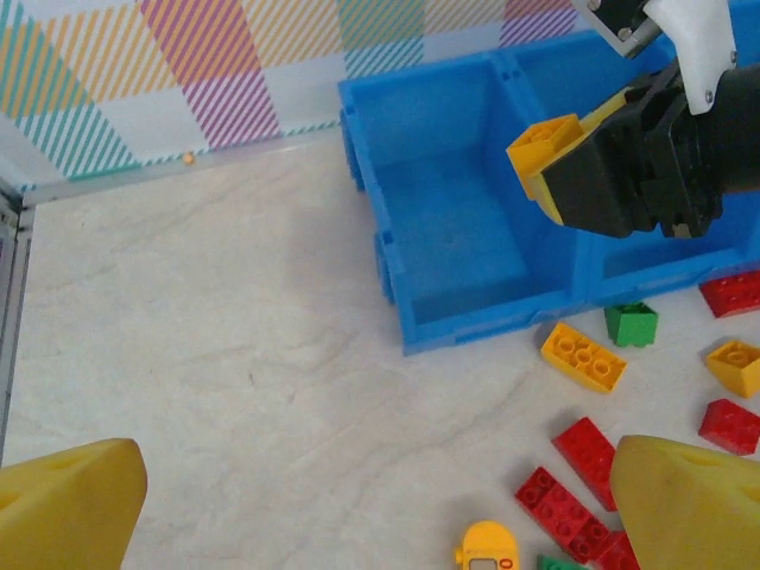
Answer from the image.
> Which of the red lego near (587, 450) or the green lego near (632, 323) would a wiper moving upward from the image's bottom border reach sooner?
The red lego.
> As the camera sees it, are both 'the gripper isn't left of the red lego near (587, 450)' and 'the red lego near (587, 450) isn't right of the gripper' true?
No.
